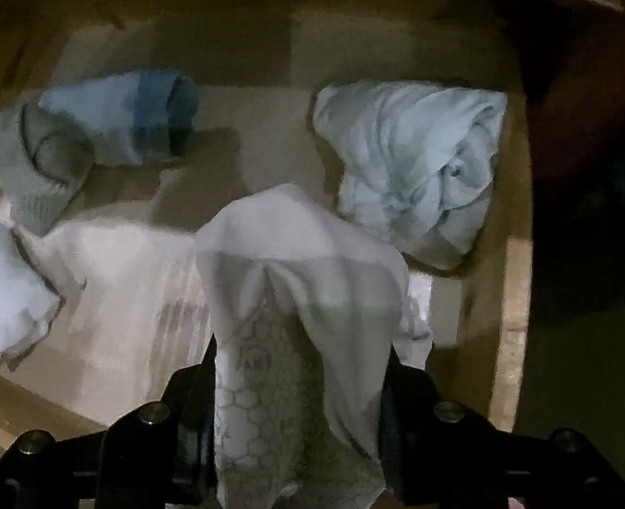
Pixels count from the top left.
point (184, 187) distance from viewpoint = 9.5 inches
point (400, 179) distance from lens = 7.0 inches
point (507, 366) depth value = 5.2 inches
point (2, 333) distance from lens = 7.3 inches
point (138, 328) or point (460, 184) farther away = point (138, 328)
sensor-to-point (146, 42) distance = 10.6 inches
